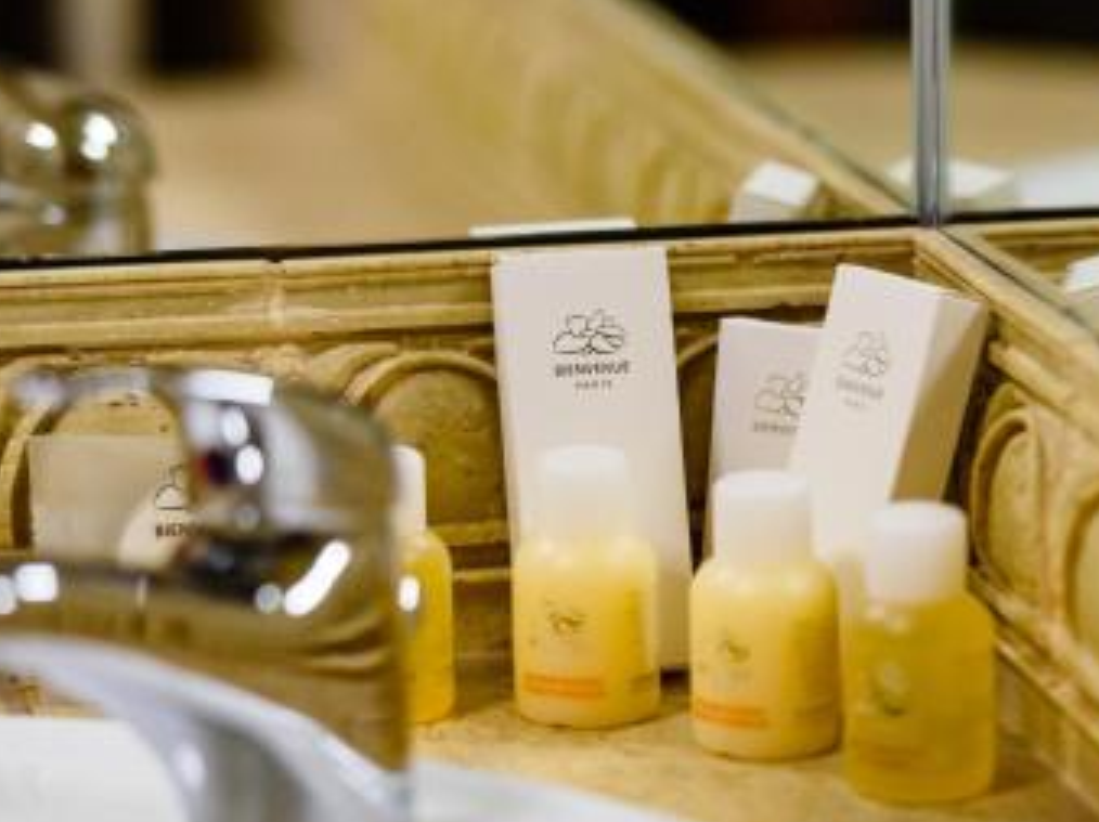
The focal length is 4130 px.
<question>Compare the point at (30, 157) with the white plastic cap at (918, 553): which one is closer to the camera?</question>
<answer>The white plastic cap at (918, 553) is nearer.</answer>
<question>I want to know how far the small white carton at (596, 391) is from the camera. (in centimetres)</question>
<answer>Somewhere near 99.2 cm.</answer>
<question>Given the point at (79, 203) and the faucet handle at (255, 446), return the one closer to the camera.</question>
<answer>Closer: the faucet handle at (255, 446)</answer>
